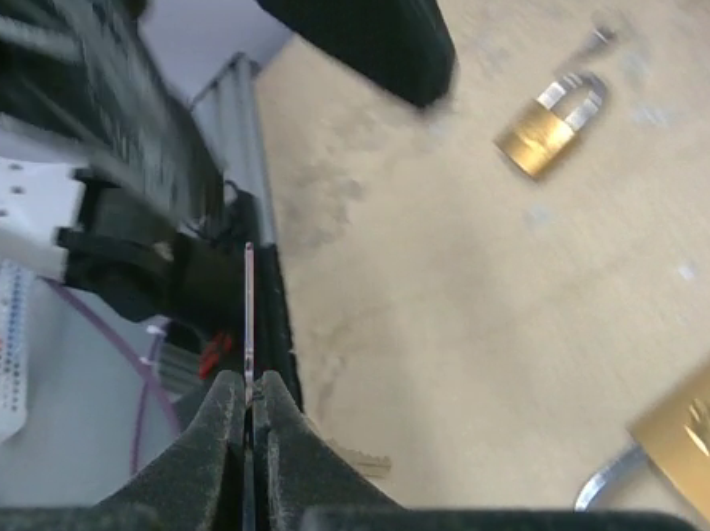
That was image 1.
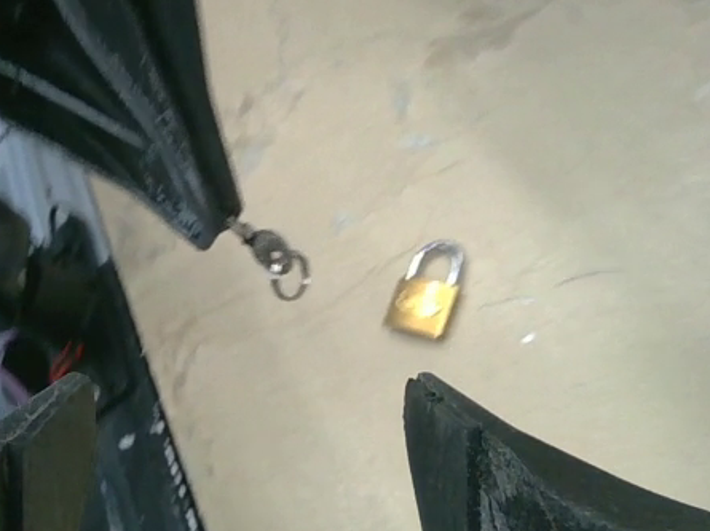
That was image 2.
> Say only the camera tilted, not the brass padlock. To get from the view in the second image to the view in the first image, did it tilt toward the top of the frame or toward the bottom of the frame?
toward the bottom of the frame
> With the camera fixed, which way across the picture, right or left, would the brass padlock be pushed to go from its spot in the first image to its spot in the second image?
left
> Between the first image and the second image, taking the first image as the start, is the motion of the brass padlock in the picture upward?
no
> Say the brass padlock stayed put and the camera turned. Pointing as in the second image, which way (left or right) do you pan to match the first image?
left
